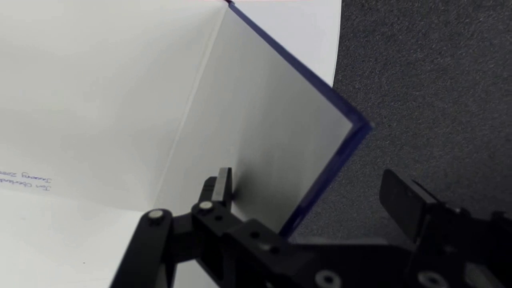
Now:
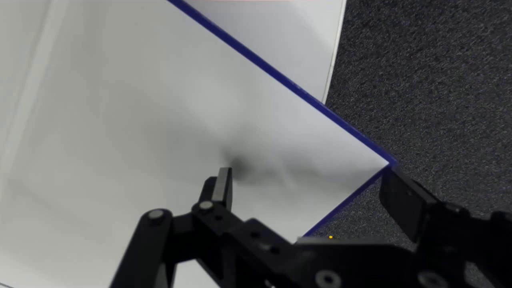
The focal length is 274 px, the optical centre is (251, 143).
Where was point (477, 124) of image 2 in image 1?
[402, 22]
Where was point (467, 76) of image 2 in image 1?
out of view
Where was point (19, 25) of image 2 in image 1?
[189, 59]
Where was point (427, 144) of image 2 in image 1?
[368, 50]
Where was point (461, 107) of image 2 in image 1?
[388, 11]
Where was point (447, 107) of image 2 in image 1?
[377, 14]
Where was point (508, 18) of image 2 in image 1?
out of view
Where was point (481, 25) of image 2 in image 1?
out of view
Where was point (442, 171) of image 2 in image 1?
[384, 69]
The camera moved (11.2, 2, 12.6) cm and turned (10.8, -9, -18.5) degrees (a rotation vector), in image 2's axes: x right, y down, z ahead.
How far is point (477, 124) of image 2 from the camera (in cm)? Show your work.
Match in image 1: (402, 22)
Lens distortion: small
With the camera's turn undone = (402, 22) rotated by (-10.8, 9, 18.5) degrees = (480, 132)
Disparity in y = 132 - 124 = 8 px, too small to triangulate
Depth: about 85.9 cm
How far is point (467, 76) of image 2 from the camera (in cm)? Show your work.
Match in image 1: out of view, so can't triangulate
Depth: about 80.2 cm
